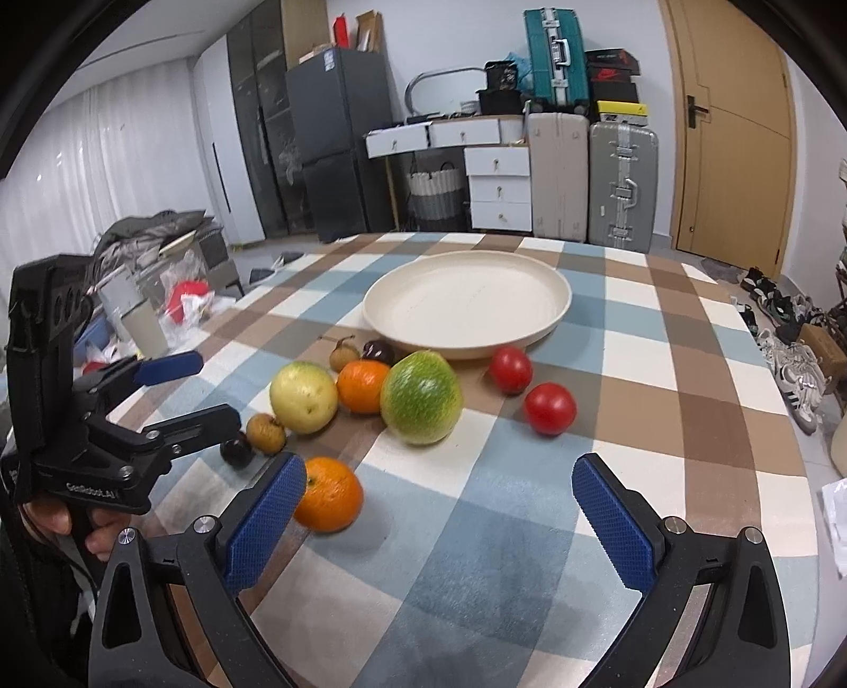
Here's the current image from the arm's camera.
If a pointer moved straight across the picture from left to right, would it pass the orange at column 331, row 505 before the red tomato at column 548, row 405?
yes
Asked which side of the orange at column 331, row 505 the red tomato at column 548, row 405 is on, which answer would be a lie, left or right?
left
